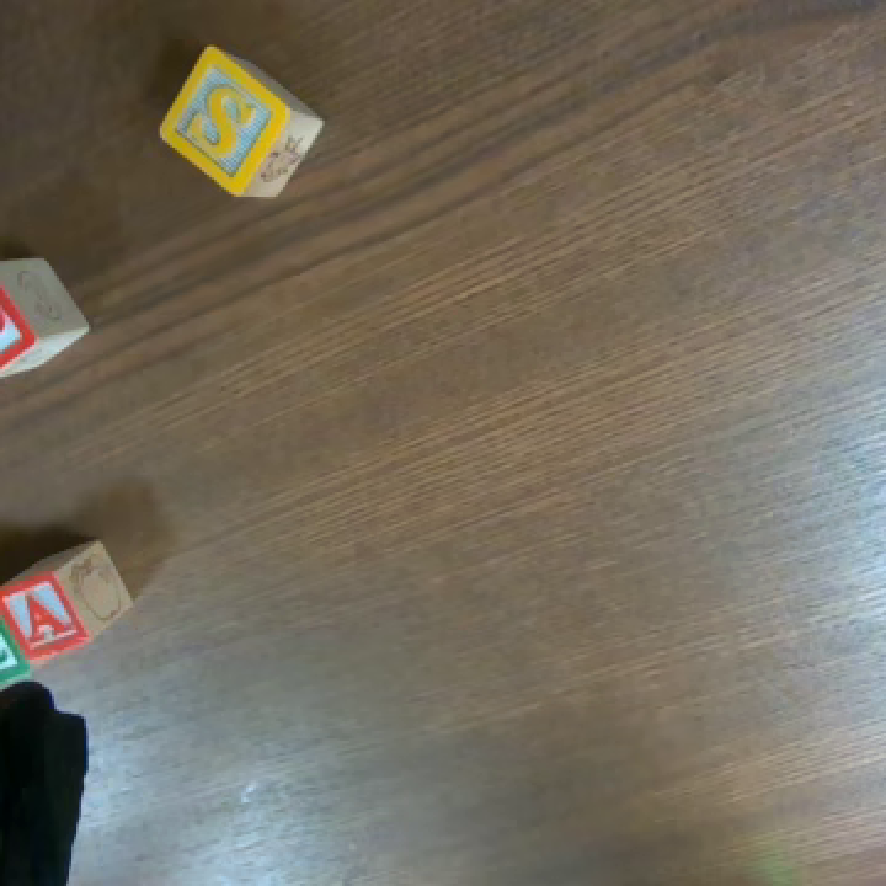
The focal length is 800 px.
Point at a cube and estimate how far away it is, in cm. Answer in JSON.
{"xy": [6, 316], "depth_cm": 25.8}
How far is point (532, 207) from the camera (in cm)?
25.2
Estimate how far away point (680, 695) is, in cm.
29.1
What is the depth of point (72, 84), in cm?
26.4
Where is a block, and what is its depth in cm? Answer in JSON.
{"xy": [242, 126], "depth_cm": 22.9}
